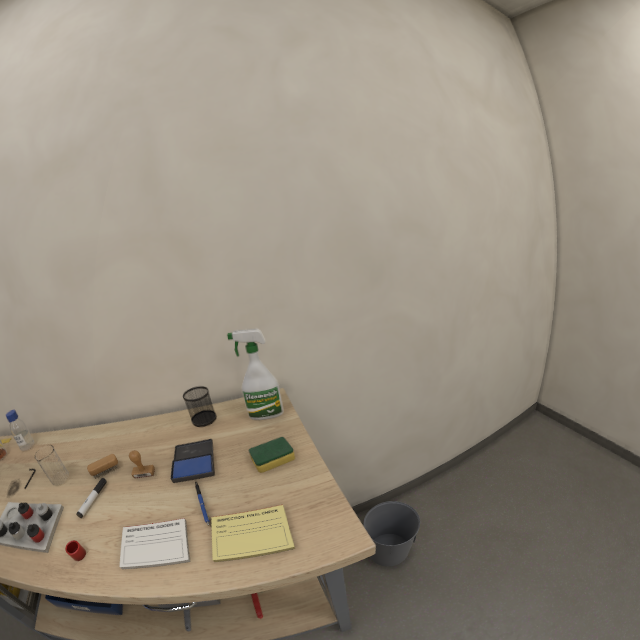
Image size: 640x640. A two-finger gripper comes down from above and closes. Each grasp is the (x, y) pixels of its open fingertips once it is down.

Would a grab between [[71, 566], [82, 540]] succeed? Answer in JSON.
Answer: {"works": true}

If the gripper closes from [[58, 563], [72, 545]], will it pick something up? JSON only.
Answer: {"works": false, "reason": "finger_hits_object"}

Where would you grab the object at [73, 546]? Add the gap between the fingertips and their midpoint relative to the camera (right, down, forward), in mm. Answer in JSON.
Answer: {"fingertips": [[69, 561], [85, 544]], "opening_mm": 60, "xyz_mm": [-487, 468, 292]}

